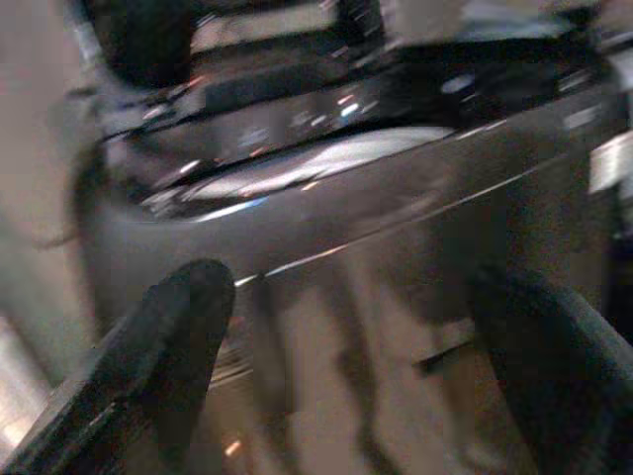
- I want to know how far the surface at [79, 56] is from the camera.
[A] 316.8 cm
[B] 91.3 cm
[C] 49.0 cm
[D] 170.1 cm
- C
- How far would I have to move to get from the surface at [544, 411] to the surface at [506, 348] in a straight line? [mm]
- 15 mm.
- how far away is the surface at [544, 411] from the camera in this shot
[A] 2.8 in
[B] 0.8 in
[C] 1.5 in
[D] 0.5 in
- A
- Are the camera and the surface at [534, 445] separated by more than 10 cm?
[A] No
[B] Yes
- A
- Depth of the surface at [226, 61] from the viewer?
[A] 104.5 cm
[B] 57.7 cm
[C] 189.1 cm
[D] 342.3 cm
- B
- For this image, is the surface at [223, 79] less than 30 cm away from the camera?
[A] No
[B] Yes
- A
